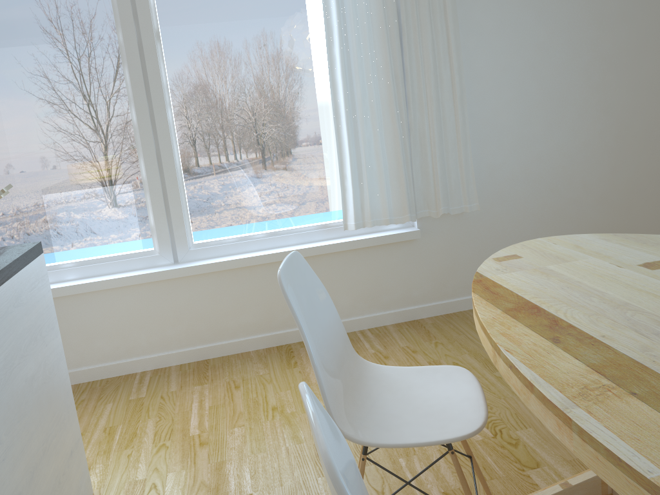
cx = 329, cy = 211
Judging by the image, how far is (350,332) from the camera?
129 inches

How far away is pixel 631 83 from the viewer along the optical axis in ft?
11.3

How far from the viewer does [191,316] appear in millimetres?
3101

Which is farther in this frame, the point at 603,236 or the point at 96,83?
the point at 96,83

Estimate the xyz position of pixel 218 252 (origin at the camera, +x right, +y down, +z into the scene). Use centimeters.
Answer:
(-61, 22, 314)

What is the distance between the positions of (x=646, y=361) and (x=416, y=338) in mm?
2034

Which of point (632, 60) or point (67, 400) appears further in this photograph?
point (632, 60)

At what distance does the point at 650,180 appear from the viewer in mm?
3561

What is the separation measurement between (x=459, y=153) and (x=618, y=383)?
7.40 ft

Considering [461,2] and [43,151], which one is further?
[461,2]

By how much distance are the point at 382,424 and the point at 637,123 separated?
285 cm

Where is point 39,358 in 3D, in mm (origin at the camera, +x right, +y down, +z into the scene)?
(-887, 448, 1743)

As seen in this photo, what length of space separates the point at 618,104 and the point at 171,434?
3.06m

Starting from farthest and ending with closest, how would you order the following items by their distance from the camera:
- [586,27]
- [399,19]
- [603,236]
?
1. [586,27]
2. [399,19]
3. [603,236]

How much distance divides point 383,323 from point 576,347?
217 centimetres

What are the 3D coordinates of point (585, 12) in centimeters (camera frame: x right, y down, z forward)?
(148, -115, 330)

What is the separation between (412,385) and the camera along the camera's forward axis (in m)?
1.68

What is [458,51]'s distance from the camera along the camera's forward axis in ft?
10.2

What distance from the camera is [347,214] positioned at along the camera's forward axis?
10.3 ft

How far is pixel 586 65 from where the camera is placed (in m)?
3.35

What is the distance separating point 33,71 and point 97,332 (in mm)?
1373

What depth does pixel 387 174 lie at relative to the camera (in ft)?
10.1

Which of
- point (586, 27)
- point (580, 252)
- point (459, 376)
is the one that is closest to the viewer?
point (459, 376)
